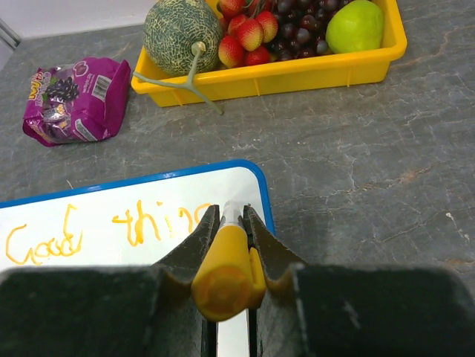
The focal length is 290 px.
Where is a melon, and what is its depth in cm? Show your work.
Position in the image: (177, 24)
Endpoints: (143, 38), (221, 38)
Size in pixels = 221 - 143 = 78 px
Actual size ≈ 11.1 cm
Depth = focal length × actual size / size in pixels = 290 × 11.1 / 78 = 41.3 cm
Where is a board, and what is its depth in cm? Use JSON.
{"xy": [128, 222], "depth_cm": 24.9}
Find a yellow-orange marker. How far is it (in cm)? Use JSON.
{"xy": [228, 285], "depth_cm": 6.7}
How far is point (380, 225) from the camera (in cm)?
31.3
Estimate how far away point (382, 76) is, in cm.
38.2
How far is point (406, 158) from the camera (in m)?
0.34
